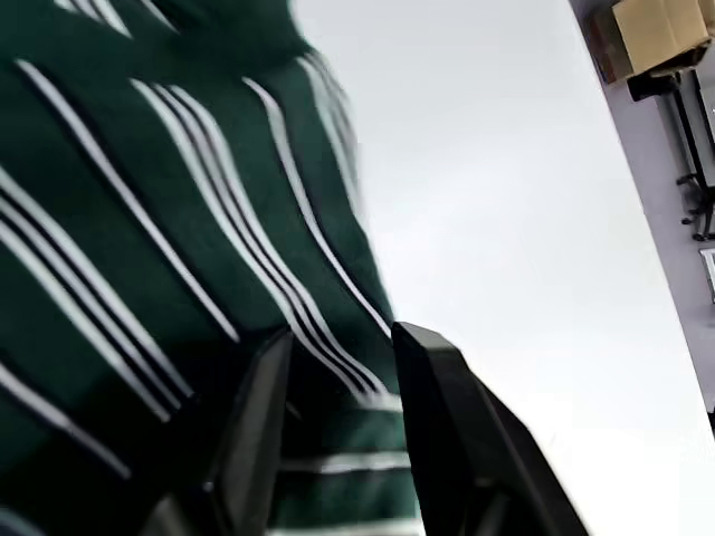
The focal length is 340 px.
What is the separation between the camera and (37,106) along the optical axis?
82 millimetres

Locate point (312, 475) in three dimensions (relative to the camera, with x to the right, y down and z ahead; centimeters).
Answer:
(-1.1, 5.0, 9.4)

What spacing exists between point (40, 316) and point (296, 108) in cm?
9.4

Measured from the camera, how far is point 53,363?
7.8cm

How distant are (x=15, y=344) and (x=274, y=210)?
7.1 centimetres

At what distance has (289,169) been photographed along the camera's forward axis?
112 millimetres

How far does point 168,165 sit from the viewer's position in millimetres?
93

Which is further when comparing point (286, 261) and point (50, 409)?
point (286, 261)

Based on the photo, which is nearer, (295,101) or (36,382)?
(36,382)

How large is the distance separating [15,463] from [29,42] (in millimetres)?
102

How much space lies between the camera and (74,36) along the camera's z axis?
8.9 centimetres

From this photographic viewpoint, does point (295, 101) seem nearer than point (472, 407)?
No

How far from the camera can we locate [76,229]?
8.3cm

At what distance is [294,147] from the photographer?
0.11 meters

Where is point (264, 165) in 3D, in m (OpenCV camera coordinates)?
(-0.028, -0.041, 0.108)

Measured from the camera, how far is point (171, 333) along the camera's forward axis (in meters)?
0.09

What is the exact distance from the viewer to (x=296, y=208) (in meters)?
0.11

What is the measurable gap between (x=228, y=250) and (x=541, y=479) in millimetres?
91

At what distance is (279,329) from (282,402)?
1.8 centimetres

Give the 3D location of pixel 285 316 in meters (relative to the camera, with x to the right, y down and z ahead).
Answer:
(-0.021, 0.007, 0.105)
